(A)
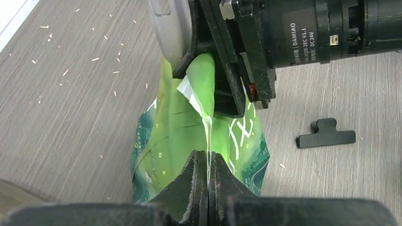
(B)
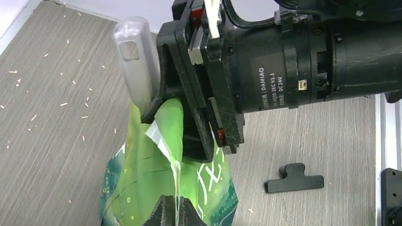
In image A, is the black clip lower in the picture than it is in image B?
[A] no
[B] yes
A
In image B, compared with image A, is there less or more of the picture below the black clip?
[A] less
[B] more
A
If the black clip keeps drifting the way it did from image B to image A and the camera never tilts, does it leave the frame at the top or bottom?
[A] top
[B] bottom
A
